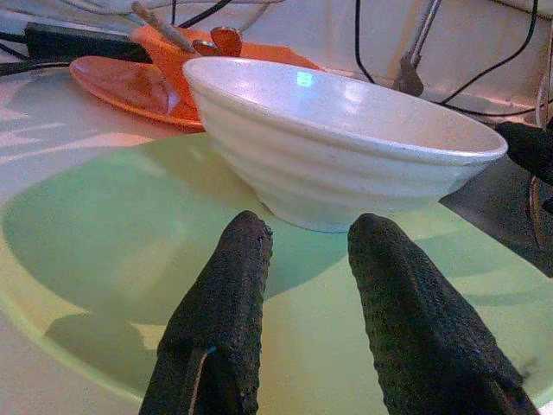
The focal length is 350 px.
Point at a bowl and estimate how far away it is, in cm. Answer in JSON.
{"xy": [345, 138], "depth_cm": 11.6}
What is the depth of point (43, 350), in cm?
10.3
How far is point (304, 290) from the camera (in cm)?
15.2
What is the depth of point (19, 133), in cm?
23.2
